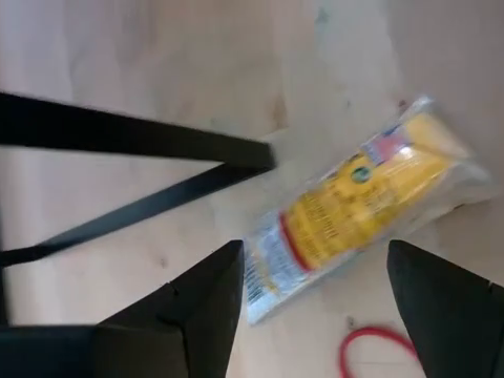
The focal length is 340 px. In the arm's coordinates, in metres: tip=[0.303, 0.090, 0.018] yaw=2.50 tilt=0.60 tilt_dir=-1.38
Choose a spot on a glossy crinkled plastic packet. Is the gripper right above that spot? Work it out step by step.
Glossy crinkled plastic packet: at (364, 205)
Spot straight below the gripper: (319, 250)
Gap right in the picture ≈ 0.016 m
Gap up in the picture ≈ 0.014 m
Picture right, in the arm's axes = (cos(yaw), sin(yaw)) = (cos(2.50), sin(2.50)) = (-0.801, 0.598)
Picture up, in the arm's axes = (-sin(yaw), cos(yaw)) = (-0.598, -0.801)
Move = gap right · picture right + gap up · picture up = 0.016 · (-0.801, 0.598) + 0.014 · (-0.598, -0.801) = (-0.021, -0.002) m
Goal = tip + move = (0.303, 0.090) + (-0.021, -0.002) = (0.282, 0.088) m
Distance to move = √((-0.021)² + (-0.002)²) = 0.021 m
Lined up (within 0.02 m)? 0.021 ≥ 0.02, so no
